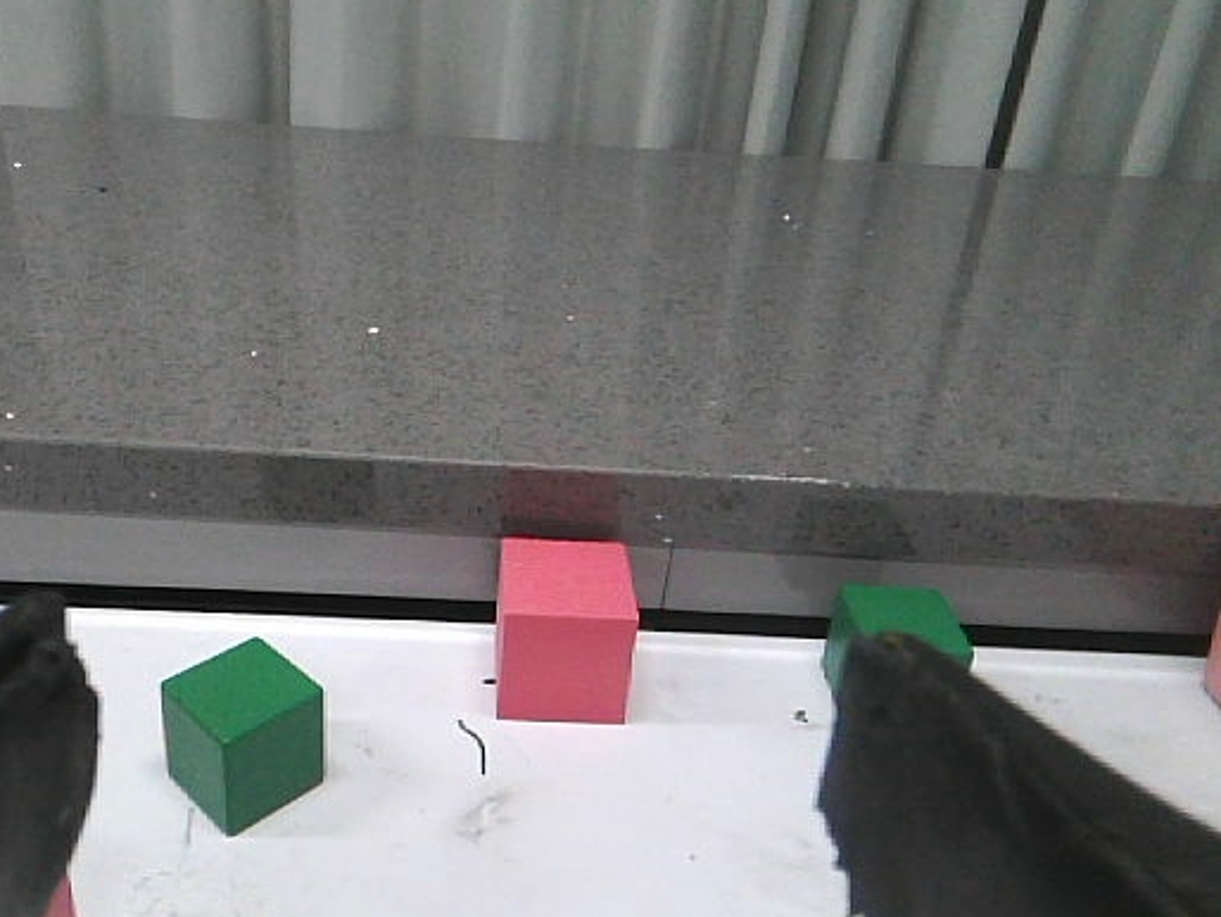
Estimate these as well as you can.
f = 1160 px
Input: With x counting up from the image's left edge, would assigning the green cube near x=243, y=718's x to the pink cube near x=566, y=611 by mistake give an x that is too small or too large? Format: JSON
Output: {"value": "too small"}
Input: Suppose a tracker confused the two and placed the pink cube near x=566, y=611 at the green cube near x=243, y=718's location. In the image, is its error toward the right or left? Format: JSON
Output: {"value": "left"}
